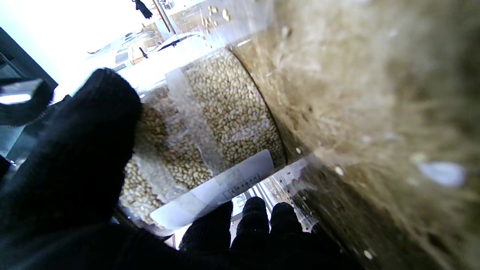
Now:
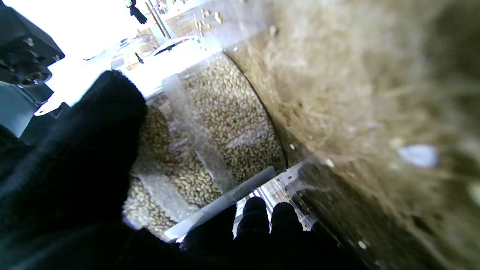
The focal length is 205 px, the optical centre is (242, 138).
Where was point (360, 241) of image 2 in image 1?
[365, 251]
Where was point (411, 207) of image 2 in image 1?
[427, 225]
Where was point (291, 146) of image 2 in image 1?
[297, 150]
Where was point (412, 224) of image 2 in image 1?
[427, 241]
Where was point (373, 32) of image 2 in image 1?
[401, 39]
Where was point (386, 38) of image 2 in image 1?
[416, 46]
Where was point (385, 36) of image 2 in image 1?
[415, 44]
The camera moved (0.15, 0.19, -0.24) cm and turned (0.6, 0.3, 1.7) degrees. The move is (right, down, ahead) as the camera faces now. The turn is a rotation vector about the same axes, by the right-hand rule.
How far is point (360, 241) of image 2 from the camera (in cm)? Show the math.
Match in image 1: (365, 251)
Lens distortion: small
With the camera's turn undone = (365, 251) rotated by (-0.6, -0.3, -1.7) degrees = (368, 250)
Parallax in y = 250 - 241 = 9 px, too small to triangulate
Depth ~ 7.2 cm
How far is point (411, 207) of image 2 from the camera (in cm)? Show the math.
Match in image 1: (427, 225)
Lens distortion: small
With the camera's turn undone = (427, 225) rotated by (-0.6, -0.3, -1.7) degrees = (428, 222)
Parallax in x = 428 - 411 = 17 px
Pixels from centre = 428 - 242 = 186 px
Depth = (focal length * move right - pixels from centre * move ahead) / parallax = (205 * 0.15 - 186 * (-0.24)) / 17 = (30.75 - (-44.64)) / 17 = 75.39 / 17 = 4.4 cm
